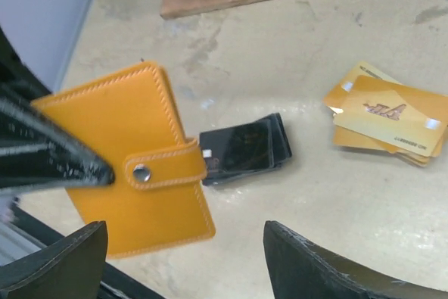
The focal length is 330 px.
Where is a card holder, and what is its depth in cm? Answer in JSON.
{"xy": [116, 112], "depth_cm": 16.3}
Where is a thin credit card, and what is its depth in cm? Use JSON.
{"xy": [396, 113], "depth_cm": 29.2}
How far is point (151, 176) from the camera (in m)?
0.17
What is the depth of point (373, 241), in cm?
29.9
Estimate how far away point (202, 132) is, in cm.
39.5
